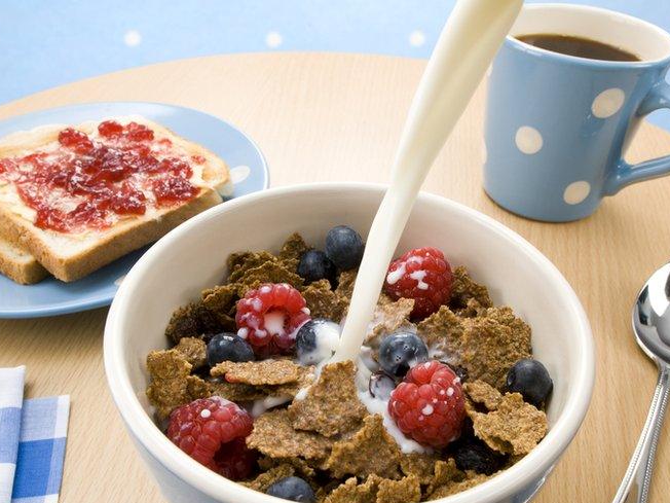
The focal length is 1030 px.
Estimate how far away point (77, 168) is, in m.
0.479
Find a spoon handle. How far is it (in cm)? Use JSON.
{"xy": [632, 490], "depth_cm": 32.4}
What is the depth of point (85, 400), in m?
0.361
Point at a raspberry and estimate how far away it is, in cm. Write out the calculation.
Position in the image: (429, 404)
Opposite edges: (425, 362), (433, 447)
Size in pixels = √((433 − 425)² + (447 − 362)²) = 85 px
True size ≈ 2.4 cm
Depth = focal length × true size / size in pixels = 1030 × 2.4 / 85 = 29.1 cm
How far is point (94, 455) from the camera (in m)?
0.341
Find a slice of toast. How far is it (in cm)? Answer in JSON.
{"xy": [86, 240], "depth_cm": 43.3}
